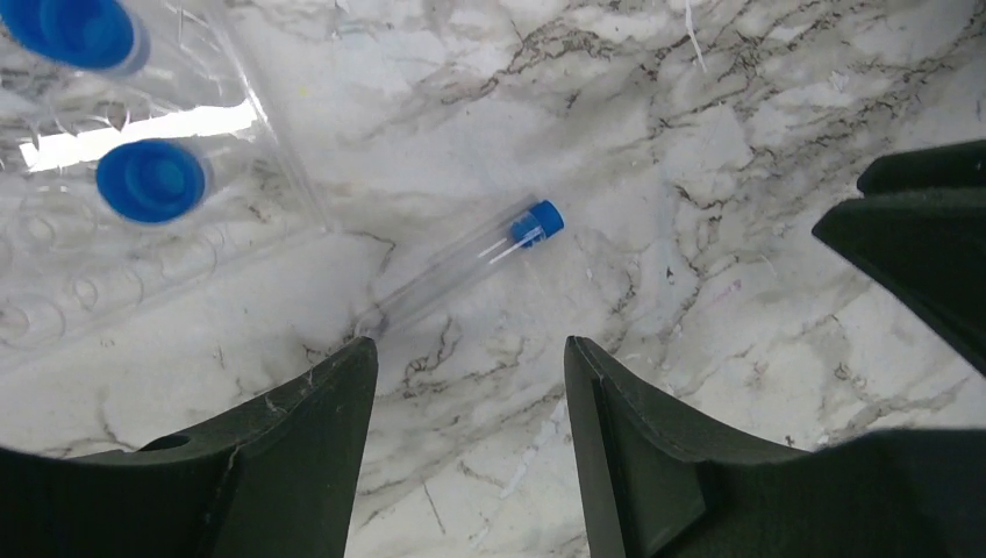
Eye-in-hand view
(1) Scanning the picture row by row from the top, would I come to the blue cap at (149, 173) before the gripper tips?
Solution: yes
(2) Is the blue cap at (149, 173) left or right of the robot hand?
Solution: left
